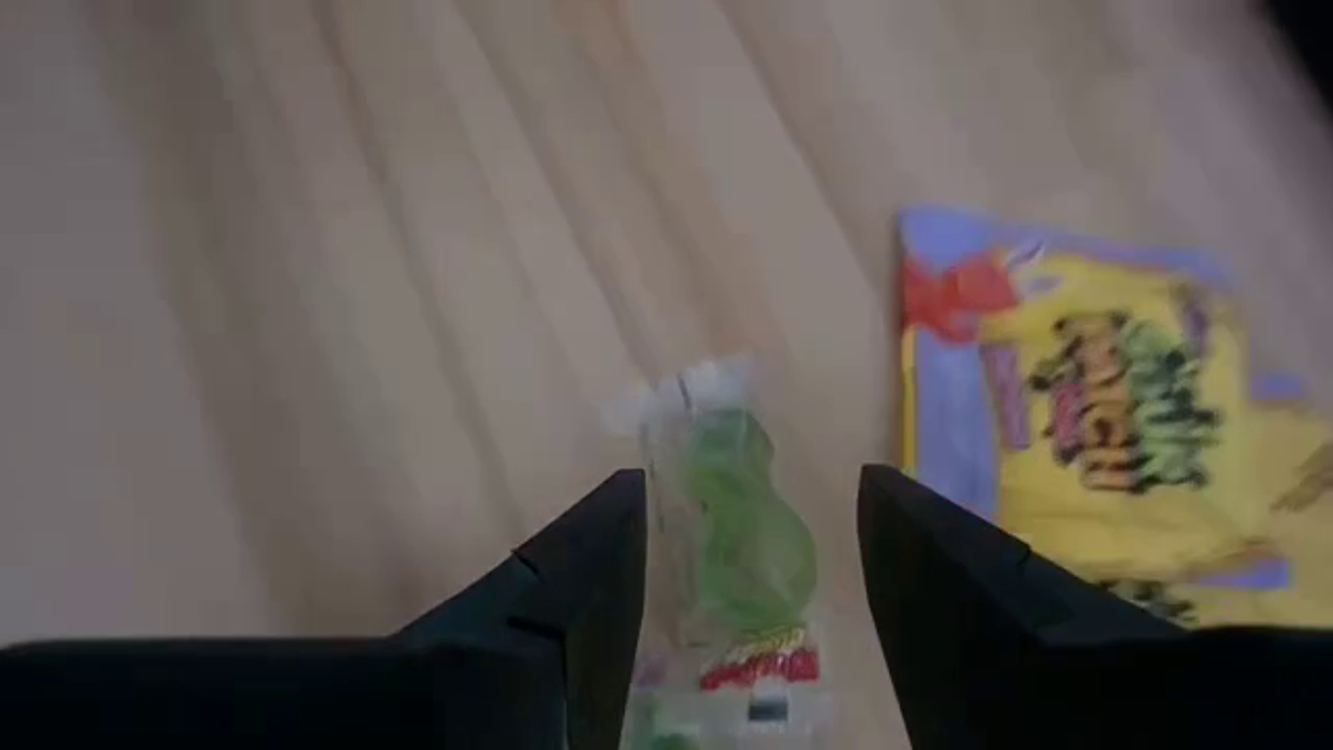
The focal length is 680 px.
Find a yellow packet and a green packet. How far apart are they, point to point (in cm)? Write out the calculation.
Yellow packet: pixel (1104, 446), depth: about 14.0 cm
Green packet: pixel (730, 511), depth: about 14.3 cm
Offset across the image: about 7.9 cm
Depth offset = 14.3 - 14.0 = 0.3 cm
Total distance = sqrt(offset across the image^2 + depth offset^2) = sqrt(7.9^2 + 0.3^2) = 7.9 cm
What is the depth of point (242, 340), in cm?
14.4
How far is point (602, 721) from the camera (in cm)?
7.7
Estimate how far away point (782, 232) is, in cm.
15.6
